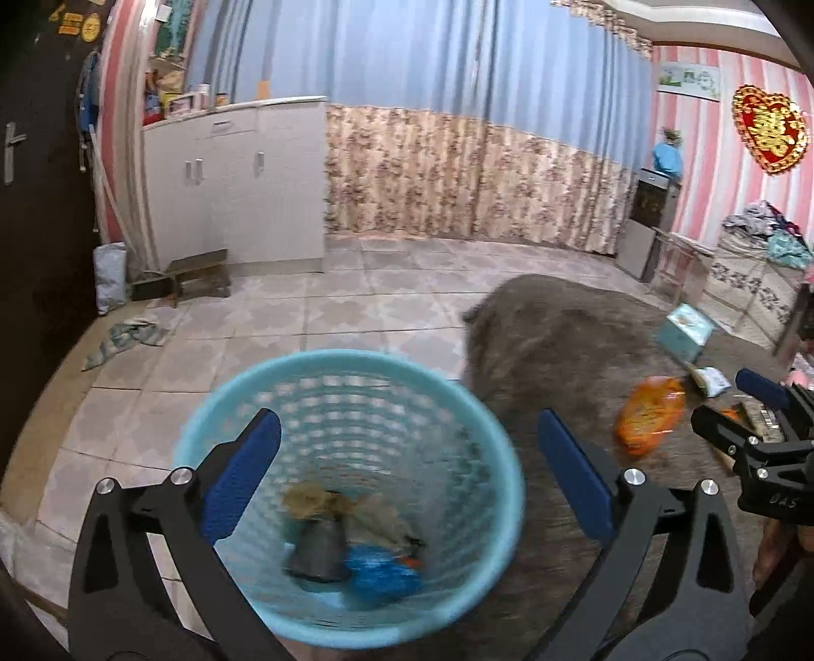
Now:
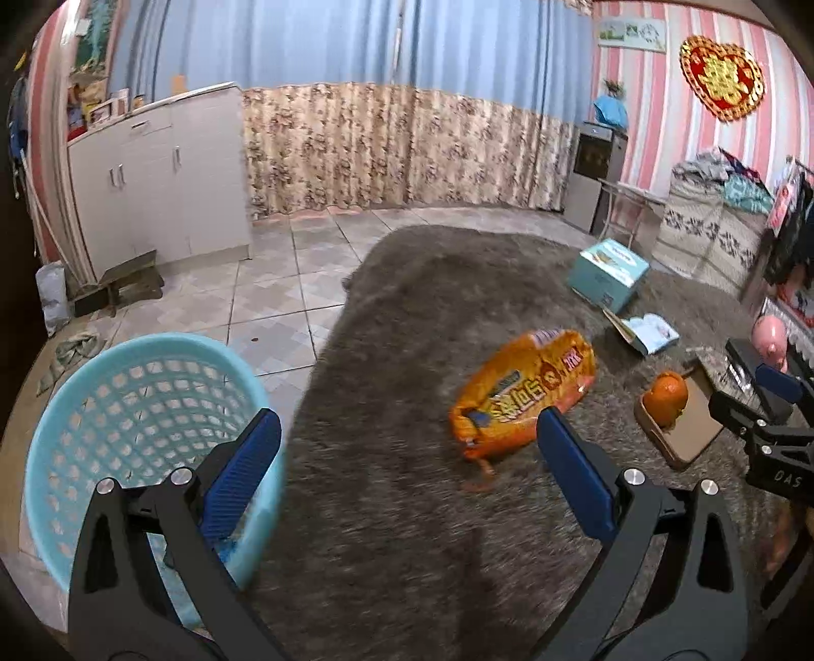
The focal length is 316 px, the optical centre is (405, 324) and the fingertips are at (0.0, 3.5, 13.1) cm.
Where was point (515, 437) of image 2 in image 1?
[640, 447]
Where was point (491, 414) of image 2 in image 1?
[629, 431]
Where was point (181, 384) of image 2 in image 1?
[350, 399]
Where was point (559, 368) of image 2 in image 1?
[663, 403]
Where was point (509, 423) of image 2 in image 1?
[637, 437]
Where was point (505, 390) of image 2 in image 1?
[637, 415]
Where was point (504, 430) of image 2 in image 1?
[636, 442]
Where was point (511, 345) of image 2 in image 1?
[637, 384]
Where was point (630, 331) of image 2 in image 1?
[701, 380]
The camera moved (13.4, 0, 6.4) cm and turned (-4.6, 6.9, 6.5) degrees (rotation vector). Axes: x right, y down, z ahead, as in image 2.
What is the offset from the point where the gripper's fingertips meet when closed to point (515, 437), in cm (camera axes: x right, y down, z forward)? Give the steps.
Match in image 1: (640, 447)
Lens distortion: too large to triangulate
Depth by eye ≈ 16.4 cm
Right of the camera ≈ 6.3 cm
Down from the camera ≈ 6.4 cm
From the fingertips = (right, down, depth) − fingertips = (6.3, 6.4, 16.4) − (0.0, 3.5, 13.1) = (6.3, 2.9, 3.3) cm
Would closing now pinch that exact spot? no
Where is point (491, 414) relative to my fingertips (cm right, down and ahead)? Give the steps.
Match in image 1: (629, 431)
Lens distortion: too large to triangulate
Depth by eye ≈ 18.0 cm
Right of the camera ≈ 5.2 cm
Down from the camera ≈ 5.5 cm
From the fingertips = (right, down, depth) − fingertips = (5.2, 5.5, 18.0) − (0.0, 3.5, 13.1) = (5.2, 2.0, 4.9) cm
Would closing now pinch that exact spot? no
